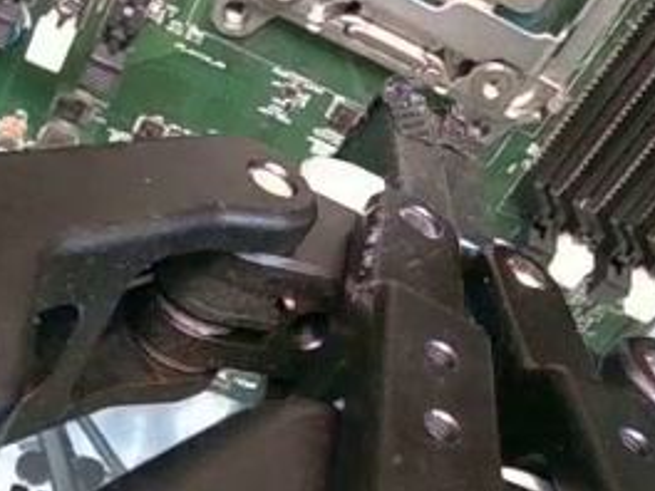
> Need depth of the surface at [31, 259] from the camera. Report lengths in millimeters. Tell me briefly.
The depth of the surface at [31, 259] is 81 millimetres.
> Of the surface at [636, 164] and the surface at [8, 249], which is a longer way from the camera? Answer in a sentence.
For the surface at [636, 164] versus the surface at [8, 249], the deeper object is the surface at [636, 164].
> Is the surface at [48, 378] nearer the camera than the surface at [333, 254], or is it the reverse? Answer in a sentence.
For the surface at [48, 378] versus the surface at [333, 254], closer to the camera is the surface at [48, 378].
